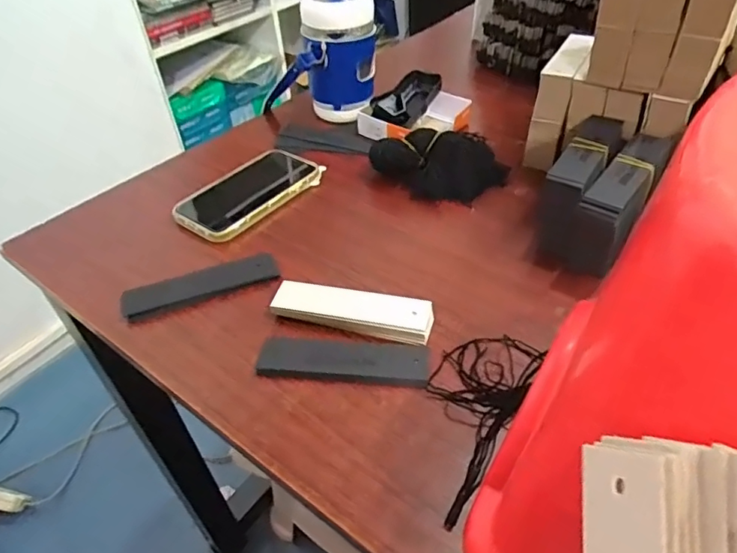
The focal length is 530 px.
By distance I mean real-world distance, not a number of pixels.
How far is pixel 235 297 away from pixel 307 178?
17.9 centimetres

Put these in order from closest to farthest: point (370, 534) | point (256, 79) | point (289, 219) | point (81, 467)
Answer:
point (370, 534), point (289, 219), point (81, 467), point (256, 79)

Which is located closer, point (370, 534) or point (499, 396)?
point (370, 534)

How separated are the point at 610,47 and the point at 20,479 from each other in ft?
4.349

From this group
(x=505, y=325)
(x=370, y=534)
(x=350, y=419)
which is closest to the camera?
(x=370, y=534)

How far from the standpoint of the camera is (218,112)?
165.0 cm

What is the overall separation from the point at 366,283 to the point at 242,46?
59.92 inches

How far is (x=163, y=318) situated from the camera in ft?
1.462

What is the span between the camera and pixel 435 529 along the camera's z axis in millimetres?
307

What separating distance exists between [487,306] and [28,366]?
1.274 m

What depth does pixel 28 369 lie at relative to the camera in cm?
129.6

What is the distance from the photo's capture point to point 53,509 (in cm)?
109.8

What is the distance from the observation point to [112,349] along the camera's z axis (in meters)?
0.648

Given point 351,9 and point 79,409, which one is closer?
point 351,9

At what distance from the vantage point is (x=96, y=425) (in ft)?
3.944

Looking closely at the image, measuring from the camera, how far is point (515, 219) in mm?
530

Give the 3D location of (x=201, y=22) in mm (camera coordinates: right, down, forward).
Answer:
(-466, -708, 1489)

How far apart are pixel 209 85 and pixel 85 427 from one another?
105.2cm

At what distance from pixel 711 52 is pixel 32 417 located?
4.681 ft

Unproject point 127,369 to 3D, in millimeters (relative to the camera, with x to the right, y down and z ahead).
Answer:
(-317, 122, 702)

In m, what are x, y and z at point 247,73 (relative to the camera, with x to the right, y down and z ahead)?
(-0.373, -0.627, 1.642)

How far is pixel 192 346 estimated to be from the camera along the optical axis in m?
0.429
